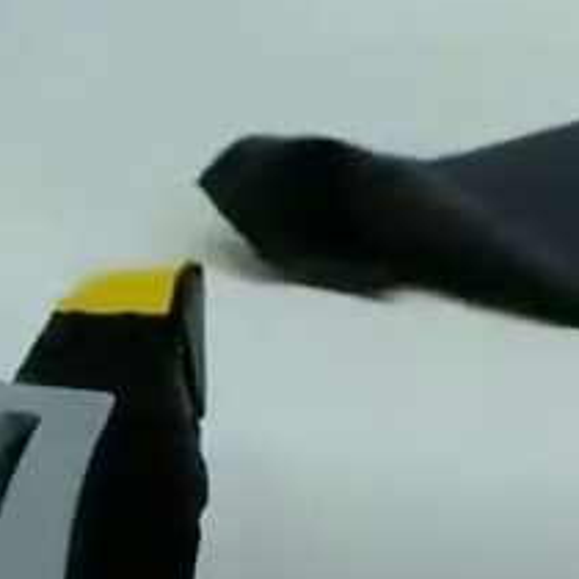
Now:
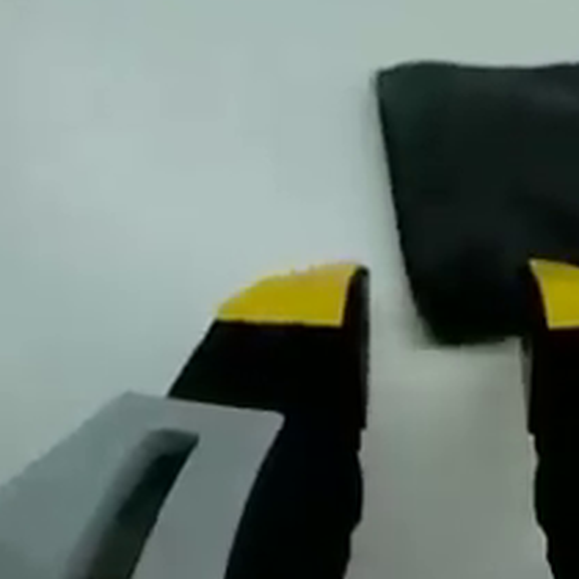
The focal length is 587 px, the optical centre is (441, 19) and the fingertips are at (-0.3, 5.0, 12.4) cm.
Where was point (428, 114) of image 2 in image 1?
[259, 180]
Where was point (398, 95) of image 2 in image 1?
[233, 167]
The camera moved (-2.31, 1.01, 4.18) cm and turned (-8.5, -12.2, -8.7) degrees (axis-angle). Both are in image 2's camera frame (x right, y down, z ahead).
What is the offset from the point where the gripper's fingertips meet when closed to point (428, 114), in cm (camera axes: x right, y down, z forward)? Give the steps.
In image 1: (259, 180)
Lens distortion: too large to triangulate
Depth by eye ≈ 16.7 cm
Right of the camera = (x − centre x) × depth ÷ focal length = (428 − 441) × 16.7 ÷ 587 = -0.4 cm
Down from the camera = (y − centre y) × depth ÷ focal length = (114 − 19) × 16.7 ÷ 587 = 2.7 cm
From the fingertips = (right, down, depth) − fingertips = (-0.4, 2.7, 16.7) − (-0.3, 5.0, 12.4) = (-0.1, -2.3, 4.3) cm
If I closed now, would that point be between the fingertips? no
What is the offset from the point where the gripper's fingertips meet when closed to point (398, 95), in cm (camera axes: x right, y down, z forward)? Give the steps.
In image 1: (233, 167)
Lens distortion: too large to triangulate
Depth by eye ≈ 17.3 cm
Right of the camera = (x − centre x) × depth ÷ focal length = (398 − 441) × 17.3 ÷ 587 = -1.3 cm
Down from the camera = (y − centre y) × depth ÷ focal length = (95 − 19) × 17.3 ÷ 587 = 2.2 cm
From the fingertips = (right, down, depth) − fingertips = (-1.3, 2.2, 17.3) − (-0.3, 5.0, 12.4) = (-1.0, -2.8, 4.9) cm
If I closed now, would that point be between the fingertips? no
